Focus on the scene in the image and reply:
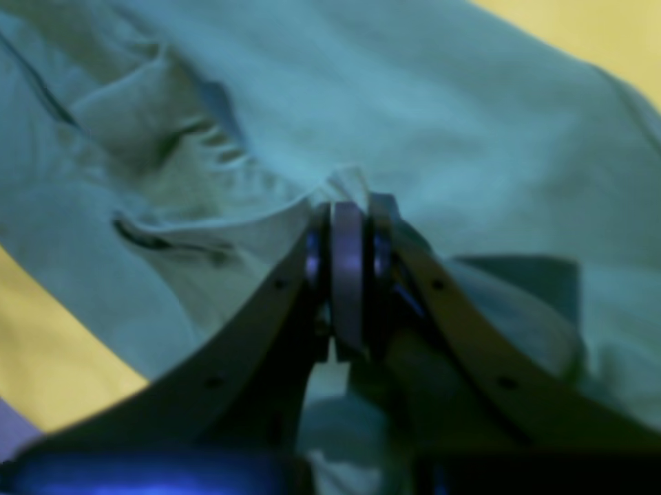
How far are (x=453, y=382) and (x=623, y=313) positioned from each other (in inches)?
3.65

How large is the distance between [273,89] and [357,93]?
3.3 centimetres

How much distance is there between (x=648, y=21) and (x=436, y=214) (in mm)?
95

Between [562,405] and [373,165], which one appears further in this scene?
[373,165]

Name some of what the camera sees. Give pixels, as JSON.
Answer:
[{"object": "T-shirt", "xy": [499, 159]}]

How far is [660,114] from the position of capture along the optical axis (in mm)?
117

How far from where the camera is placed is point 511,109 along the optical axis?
0.126 m

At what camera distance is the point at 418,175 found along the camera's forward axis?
131 mm

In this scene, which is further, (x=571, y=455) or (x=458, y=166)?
(x=458, y=166)

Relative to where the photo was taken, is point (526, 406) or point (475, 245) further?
point (475, 245)

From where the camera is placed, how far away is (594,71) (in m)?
0.123

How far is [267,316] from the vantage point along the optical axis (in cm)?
7.5

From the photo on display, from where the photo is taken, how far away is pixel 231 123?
149 millimetres

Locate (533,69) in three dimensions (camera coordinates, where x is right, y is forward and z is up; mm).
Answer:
(72, 128, 63)

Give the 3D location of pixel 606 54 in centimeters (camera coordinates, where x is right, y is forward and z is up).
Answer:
(9.4, 12.2, 6.6)

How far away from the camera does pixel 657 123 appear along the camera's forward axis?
11.5 cm

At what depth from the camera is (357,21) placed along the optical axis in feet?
0.467
